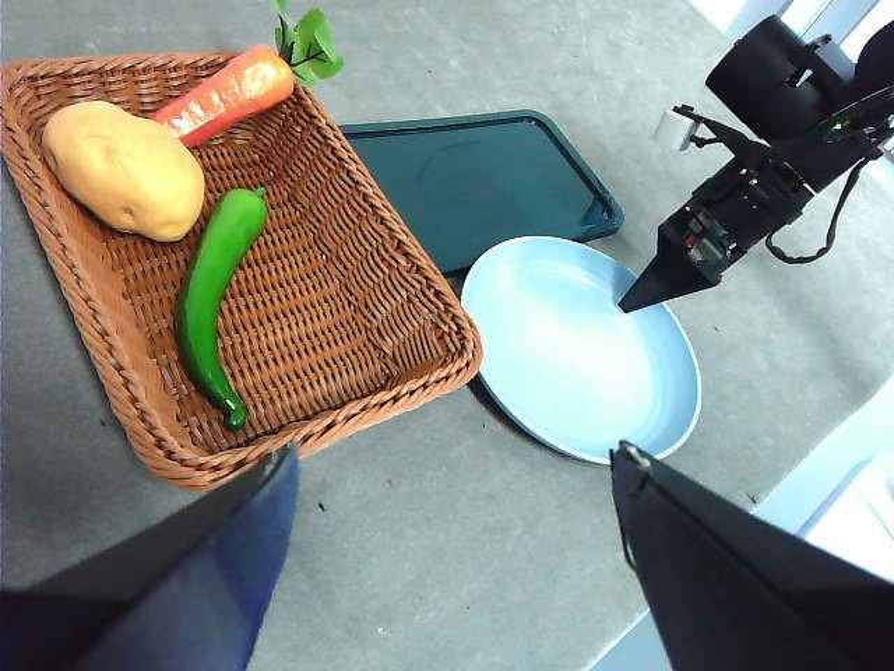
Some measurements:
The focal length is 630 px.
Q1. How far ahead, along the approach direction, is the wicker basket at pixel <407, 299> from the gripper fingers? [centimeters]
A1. 27.4 cm

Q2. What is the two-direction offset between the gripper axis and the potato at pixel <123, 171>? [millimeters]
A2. left: 184 mm, up: 34 mm

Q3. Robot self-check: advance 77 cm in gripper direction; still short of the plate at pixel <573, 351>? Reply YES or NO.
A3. NO

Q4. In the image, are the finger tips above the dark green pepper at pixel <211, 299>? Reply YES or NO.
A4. NO

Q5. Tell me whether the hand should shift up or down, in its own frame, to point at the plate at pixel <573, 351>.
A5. down

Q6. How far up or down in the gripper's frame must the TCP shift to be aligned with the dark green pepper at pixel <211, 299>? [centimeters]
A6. down: 3.7 cm

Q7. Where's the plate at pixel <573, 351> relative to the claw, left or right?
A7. right

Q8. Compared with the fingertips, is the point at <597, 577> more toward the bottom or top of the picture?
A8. bottom

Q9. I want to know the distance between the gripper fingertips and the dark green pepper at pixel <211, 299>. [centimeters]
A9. 27.7 cm

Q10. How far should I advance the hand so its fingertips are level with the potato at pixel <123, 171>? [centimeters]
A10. 24.6 cm

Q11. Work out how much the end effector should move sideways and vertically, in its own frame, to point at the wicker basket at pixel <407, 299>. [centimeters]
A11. left: 3.2 cm, down: 4.9 cm

